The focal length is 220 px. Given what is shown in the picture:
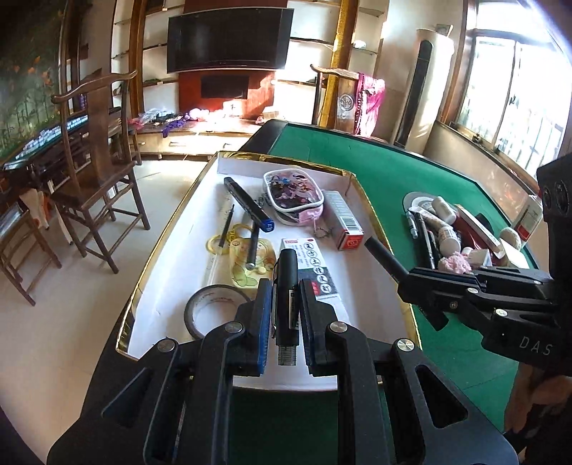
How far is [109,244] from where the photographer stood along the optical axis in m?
1.087

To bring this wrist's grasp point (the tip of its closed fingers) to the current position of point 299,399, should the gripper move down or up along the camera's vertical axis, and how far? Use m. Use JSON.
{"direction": "down", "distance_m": 0.095}

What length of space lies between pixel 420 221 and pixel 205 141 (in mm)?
1983

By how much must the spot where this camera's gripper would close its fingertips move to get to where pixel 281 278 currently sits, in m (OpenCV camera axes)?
(-0.001, -0.010, -0.010)

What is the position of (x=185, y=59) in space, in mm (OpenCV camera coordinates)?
(-978, -1739, 1518)

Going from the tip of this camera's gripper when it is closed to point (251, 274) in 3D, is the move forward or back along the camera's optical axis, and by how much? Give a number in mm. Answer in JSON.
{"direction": "forward", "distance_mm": 62}

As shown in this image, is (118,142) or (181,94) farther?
(181,94)

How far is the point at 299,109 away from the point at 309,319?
2.315m

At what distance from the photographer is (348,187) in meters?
0.353

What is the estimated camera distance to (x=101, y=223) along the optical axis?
46.25 inches

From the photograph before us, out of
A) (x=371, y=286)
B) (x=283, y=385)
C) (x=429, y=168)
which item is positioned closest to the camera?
(x=283, y=385)

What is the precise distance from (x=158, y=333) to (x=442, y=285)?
0.208 meters

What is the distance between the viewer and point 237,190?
10.98 inches

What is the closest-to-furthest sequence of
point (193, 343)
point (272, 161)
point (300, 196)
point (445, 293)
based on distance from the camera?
point (193, 343) < point (445, 293) < point (300, 196) < point (272, 161)

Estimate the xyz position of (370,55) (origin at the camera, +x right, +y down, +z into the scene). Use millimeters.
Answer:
(803, -1645, 1410)

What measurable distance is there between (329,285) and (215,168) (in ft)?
0.821

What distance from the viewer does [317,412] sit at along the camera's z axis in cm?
13.0

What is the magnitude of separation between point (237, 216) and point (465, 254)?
1.140ft

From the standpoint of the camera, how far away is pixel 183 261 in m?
0.208

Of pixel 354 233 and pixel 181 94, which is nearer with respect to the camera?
pixel 354 233

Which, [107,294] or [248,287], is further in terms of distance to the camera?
[107,294]

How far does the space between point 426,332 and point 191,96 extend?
2.603 m

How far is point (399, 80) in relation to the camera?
150.5cm

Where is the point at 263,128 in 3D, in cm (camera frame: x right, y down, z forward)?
(-5.8, -30.5, 58.8)

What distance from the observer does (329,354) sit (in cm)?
6.8

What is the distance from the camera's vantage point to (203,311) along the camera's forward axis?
0.172 meters

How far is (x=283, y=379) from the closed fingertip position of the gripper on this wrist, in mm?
80
